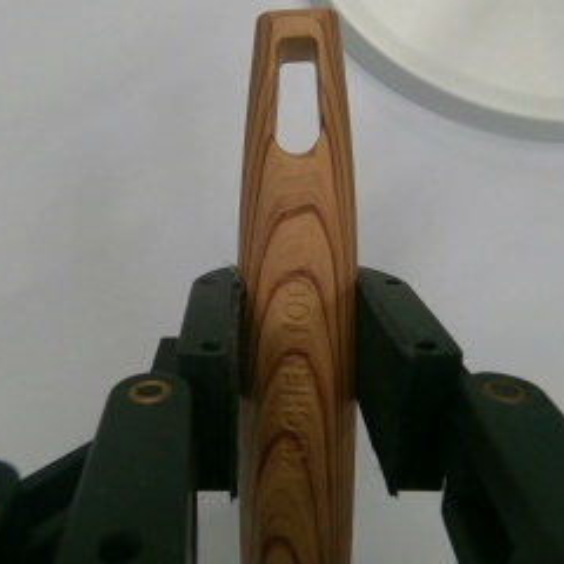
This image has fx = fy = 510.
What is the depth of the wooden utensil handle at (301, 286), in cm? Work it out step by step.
True span ≈ 2.1 cm
Endpoints: (245, 286), (356, 286)
Apparent span = 356 - 245 = 111 px
Distance from the camera = focal length · true span / apparent span = 510 · 2.1 / 111 = 9.6 cm
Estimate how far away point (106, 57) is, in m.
0.20
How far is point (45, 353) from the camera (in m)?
0.17
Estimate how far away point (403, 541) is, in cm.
15.4
